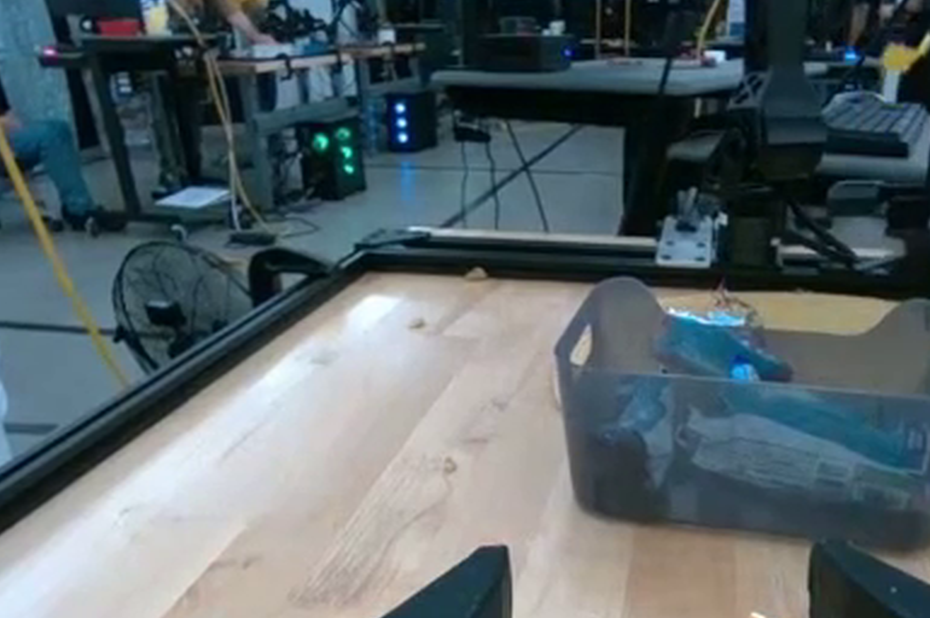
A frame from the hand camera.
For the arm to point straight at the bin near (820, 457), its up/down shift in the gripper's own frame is 75 mm down.
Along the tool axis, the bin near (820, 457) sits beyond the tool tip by 225 mm.
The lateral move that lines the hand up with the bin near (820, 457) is 95 mm right.
